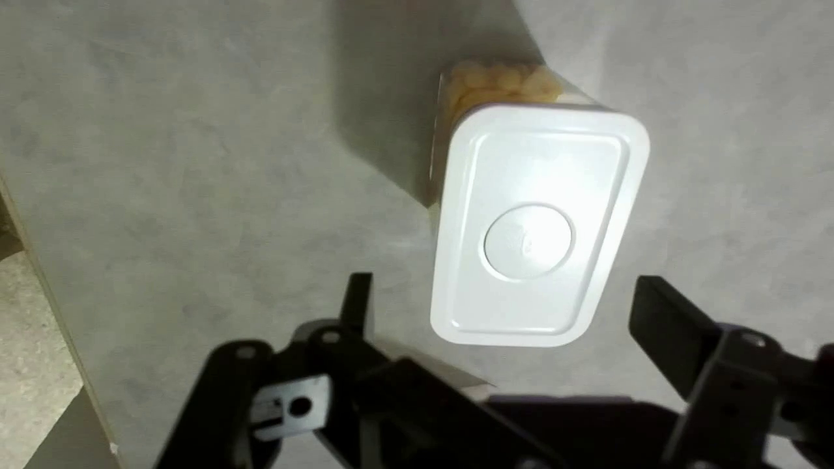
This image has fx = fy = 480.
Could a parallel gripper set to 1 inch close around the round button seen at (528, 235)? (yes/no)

no

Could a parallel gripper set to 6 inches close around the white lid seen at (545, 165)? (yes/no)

yes

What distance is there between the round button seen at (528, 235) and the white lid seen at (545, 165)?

approx. 1.7 inches

